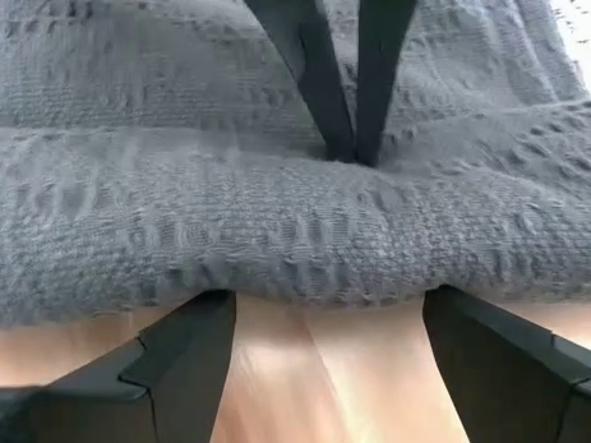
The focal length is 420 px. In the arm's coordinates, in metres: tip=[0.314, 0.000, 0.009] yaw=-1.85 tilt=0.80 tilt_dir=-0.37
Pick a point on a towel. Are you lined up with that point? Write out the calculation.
Towel: at (273, 243)
Going straight down, the gripper lands at: (339, 302)
Error right in the image ~ -0.019 m
Error up in the image ~ 0.007 m
Image right, in the arm's axes = (cos(yaw), sin(yaw)) = (cos(-1.85), sin(-1.85)) = (-0.276, -0.961)
Image up, in the arm's axes = (-sin(yaw), cos(yaw)) = (0.961, -0.276)
Move = error right * image right + error up * image up = -0.019 * (-0.276, -0.961) + 0.007 * (0.961, -0.276) = (0.012, 0.016) m
New position = tip + move = (0.314, 0.000) + (0.012, 0.016) = (0.326, 0.016) m
Distance to move = sqrt(0.012**2 + 0.016**2) = 0.02000 m
Lined up (within 0.02 m)? 0.02000 >= 0.02, so no
